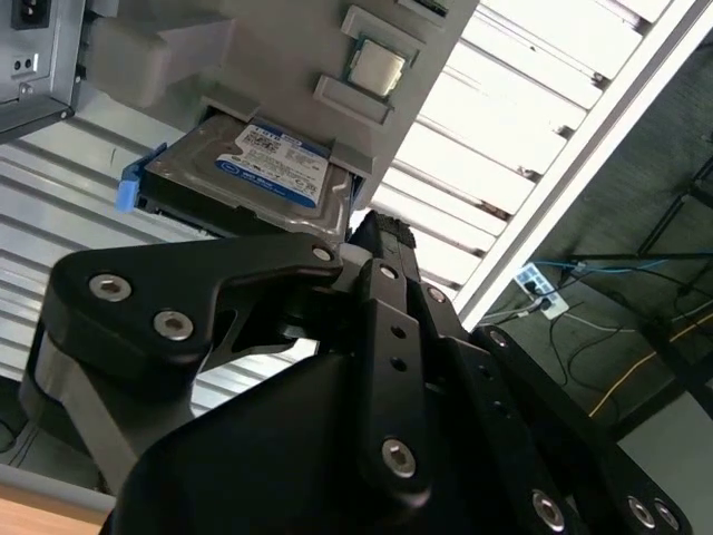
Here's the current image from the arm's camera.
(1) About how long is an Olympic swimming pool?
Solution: An Olympic swimming pool is 50 metres long.
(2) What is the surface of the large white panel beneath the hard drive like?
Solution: It has a row of long parallel ridges or slats running across it.
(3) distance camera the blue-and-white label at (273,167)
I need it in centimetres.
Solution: It's about 26.4 cm away.
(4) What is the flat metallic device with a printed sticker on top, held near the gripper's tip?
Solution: It is a computer hard drive.
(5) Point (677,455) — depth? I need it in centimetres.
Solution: Point (677,455) sits about 148.8 cm away.
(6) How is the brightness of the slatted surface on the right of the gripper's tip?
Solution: Very bright and overexposed
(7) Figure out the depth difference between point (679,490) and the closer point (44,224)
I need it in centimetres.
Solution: By about 104.3 cm.
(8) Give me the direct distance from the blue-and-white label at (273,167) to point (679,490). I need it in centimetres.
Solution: The distance is about 181.0 cm.
